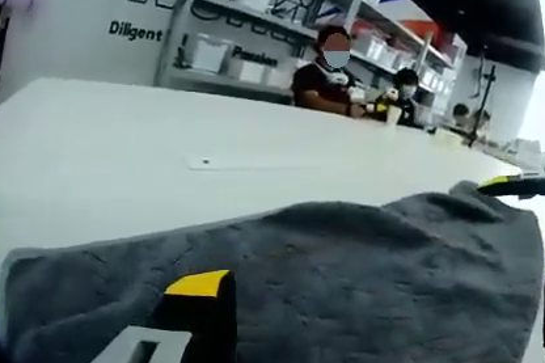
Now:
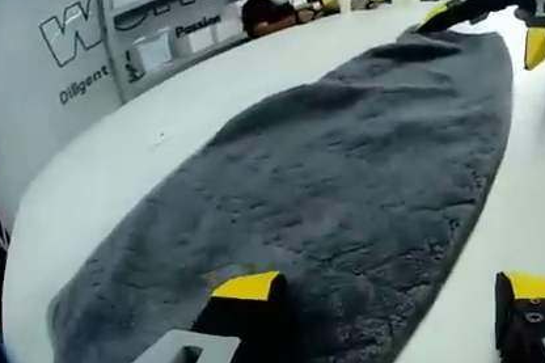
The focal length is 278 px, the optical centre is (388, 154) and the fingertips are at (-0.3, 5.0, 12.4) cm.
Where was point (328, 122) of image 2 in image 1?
[395, 257]
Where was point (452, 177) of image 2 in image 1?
[507, 349]
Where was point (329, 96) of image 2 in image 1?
[398, 231]
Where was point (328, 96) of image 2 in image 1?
[397, 230]
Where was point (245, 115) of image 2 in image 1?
[314, 209]
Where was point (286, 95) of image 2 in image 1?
[358, 210]
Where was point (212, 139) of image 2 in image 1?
[275, 214]
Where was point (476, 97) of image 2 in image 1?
[519, 277]
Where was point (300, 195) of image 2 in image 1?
[374, 326]
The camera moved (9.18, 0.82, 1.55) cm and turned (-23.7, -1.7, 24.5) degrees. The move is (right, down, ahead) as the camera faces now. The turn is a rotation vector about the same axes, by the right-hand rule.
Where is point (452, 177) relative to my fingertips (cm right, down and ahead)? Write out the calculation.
Match in image 1: (507, 349)
Lens distortion: too large to triangulate
Depth by eye ≈ 18.5 cm
Right of the camera = (x − centre x) × depth ÷ focal length = (452 − 388) × 18.5 ÷ 278 = 4.3 cm
Down from the camera = (y − centre y) × depth ÷ focal length = (177 − 154) × 18.5 ÷ 278 = 1.5 cm
From the fingertips = (right, down, depth) − fingertips = (4.3, 1.5, 18.5) − (-0.3, 5.0, 12.4) = (4.6, -3.5, 6.1) cm
Would closing now pinch that exact spot? no
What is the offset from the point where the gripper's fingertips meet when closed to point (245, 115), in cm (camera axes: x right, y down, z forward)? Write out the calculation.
Match in image 1: (314, 209)
Lens distortion: too large to triangulate
Depth by eye ≈ 26.2 cm
Right of the camera ≈ -15.0 cm
Down from the camera ≈ -4.0 cm
From the fingertips = (right, down, depth) − fingertips = (-15.0, -4.0, 26.2) − (-0.3, 5.0, 12.4) = (-14.7, -9.0, 13.8) cm
Would closing now pinch that exact spot? no
